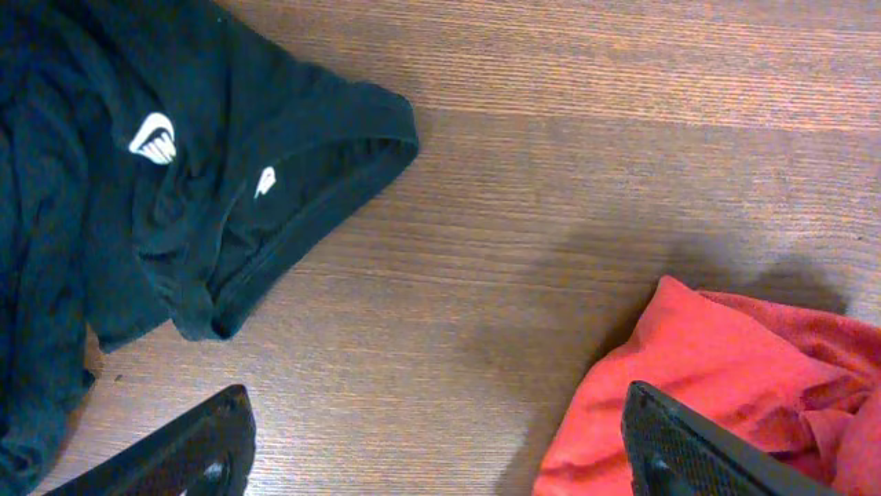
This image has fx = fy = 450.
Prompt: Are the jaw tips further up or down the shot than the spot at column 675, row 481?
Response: up

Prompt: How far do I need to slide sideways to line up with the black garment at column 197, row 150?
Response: left 5.1 inches

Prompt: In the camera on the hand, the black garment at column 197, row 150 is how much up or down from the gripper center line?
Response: up 0.6 inches

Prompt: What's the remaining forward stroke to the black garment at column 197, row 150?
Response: approximately 6.5 inches

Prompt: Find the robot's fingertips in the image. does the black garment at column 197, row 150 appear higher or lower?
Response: higher

